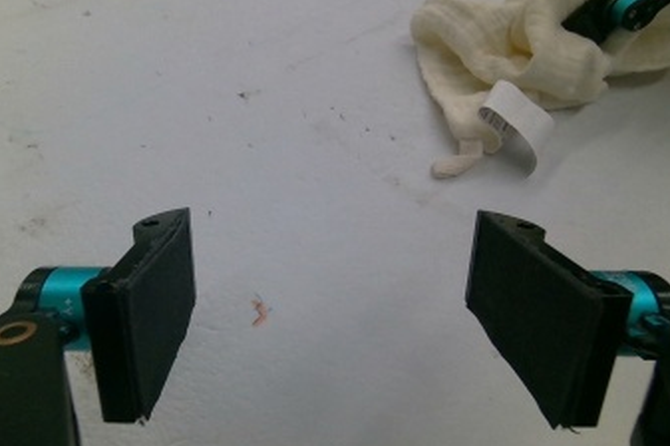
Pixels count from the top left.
1. Planning a pinch grasp: is the small white label narrower than the 0.012 m finger gap? Return JSON.
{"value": false}
2. What is the longest dimension of the small white label, in meters? Roughly is fine. Return JSON.
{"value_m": 0.04}
